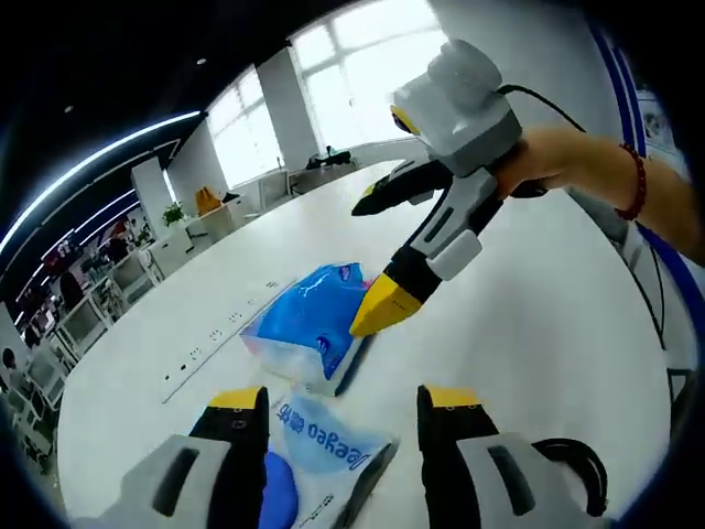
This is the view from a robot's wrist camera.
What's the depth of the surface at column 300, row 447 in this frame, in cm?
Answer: 13.9 cm
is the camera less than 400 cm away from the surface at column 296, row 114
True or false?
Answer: true
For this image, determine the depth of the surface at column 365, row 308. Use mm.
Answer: 156 mm
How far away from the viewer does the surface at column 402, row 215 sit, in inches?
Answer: 20.0 in
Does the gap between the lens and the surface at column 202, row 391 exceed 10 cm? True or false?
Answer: true
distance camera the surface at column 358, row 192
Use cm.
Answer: 83.9 cm
